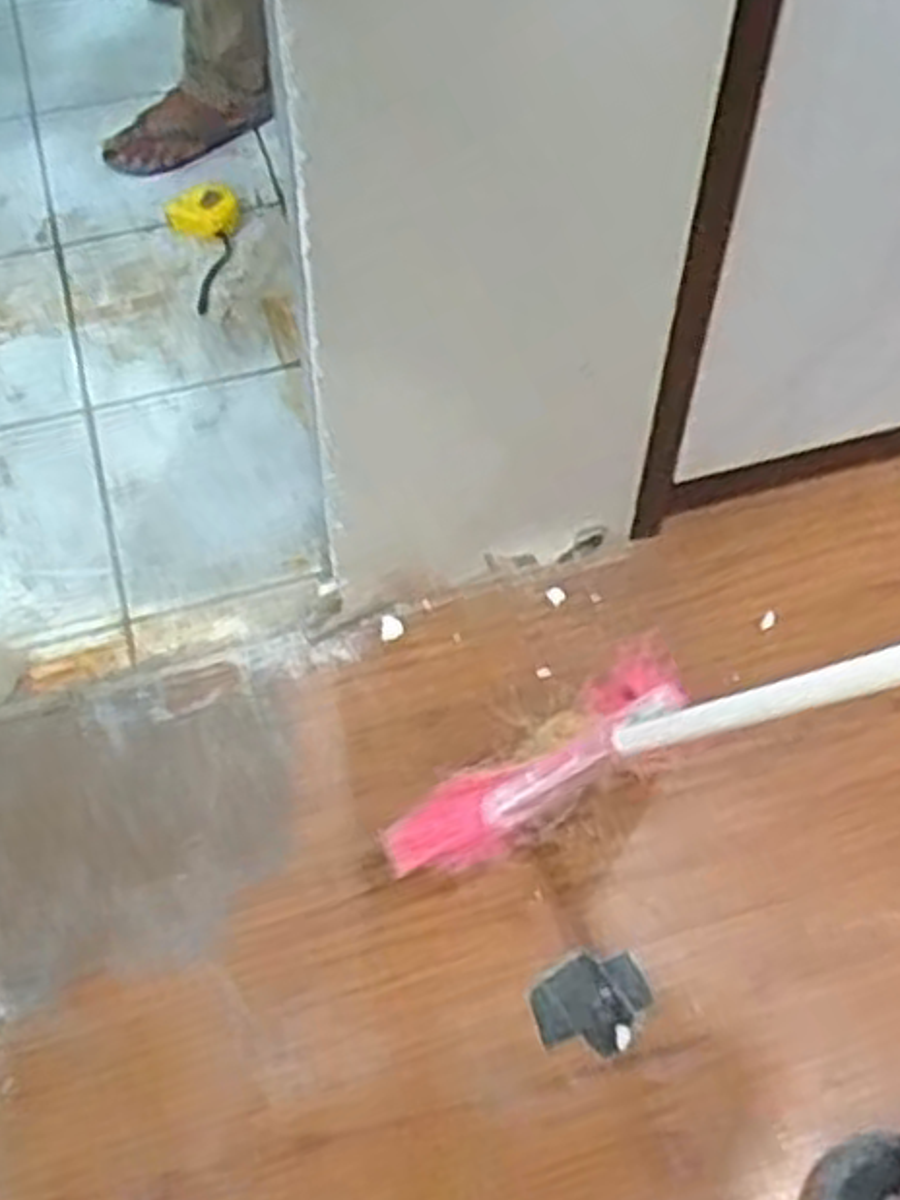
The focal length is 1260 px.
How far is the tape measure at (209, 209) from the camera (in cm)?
163.8
